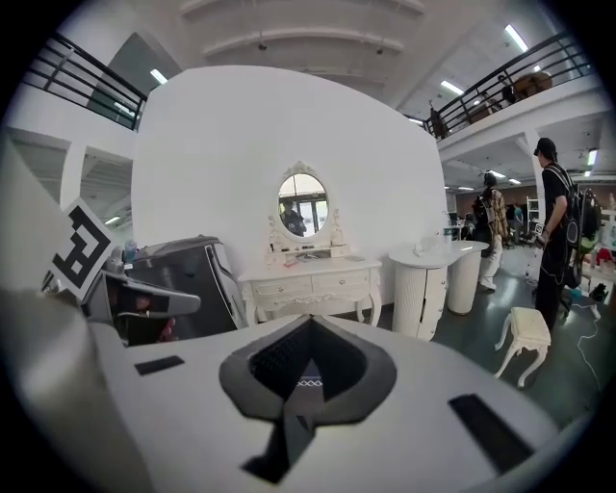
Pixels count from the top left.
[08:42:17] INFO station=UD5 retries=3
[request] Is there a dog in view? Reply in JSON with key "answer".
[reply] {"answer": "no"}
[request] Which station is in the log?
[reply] The station in the log is UD5.
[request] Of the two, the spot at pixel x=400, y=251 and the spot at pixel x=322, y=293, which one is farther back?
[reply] The spot at pixel x=400, y=251
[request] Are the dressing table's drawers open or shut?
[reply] Shut
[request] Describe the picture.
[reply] A fisheye view from a gripper shows a white dressing table with an oval mirror against a white partition, with a curved white desk, a stool and people to the right in a large hall.
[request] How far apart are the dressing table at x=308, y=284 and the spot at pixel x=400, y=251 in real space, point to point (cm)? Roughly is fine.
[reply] About 86 centimetres
